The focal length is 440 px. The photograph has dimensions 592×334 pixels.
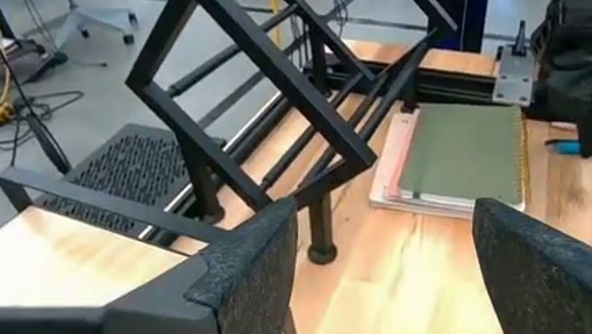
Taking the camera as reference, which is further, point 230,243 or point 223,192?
point 223,192

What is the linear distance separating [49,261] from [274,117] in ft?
1.238

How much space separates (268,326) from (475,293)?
13.94 inches

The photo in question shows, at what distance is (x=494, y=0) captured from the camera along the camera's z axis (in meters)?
2.687

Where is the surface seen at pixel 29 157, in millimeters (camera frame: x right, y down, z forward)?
(-1088, -43, 1946)

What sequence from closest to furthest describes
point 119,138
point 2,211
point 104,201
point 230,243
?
point 230,243 → point 104,201 → point 119,138 → point 2,211

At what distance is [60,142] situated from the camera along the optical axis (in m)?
2.022

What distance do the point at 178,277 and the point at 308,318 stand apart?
0.346 m

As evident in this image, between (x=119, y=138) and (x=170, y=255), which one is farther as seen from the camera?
(x=119, y=138)

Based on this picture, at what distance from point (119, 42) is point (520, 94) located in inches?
106.82

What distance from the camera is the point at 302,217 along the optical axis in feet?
1.587

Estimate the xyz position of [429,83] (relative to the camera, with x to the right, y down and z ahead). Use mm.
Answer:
(201, -125, 638)

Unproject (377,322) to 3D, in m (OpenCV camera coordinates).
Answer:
(0.071, 0.133, 0.380)

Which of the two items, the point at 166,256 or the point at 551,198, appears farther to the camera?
the point at 551,198

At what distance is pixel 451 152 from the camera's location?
0.487 metres

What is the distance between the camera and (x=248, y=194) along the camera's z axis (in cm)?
44.0

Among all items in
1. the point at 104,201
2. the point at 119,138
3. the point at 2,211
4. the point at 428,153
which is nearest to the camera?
the point at 104,201

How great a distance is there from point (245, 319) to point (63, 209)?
0.969ft

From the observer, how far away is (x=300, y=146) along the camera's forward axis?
505 millimetres

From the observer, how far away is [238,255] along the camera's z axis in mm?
76

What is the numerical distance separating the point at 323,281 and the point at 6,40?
2.811m

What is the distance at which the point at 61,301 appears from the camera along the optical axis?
0.264 metres

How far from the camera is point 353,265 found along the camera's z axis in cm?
43.0
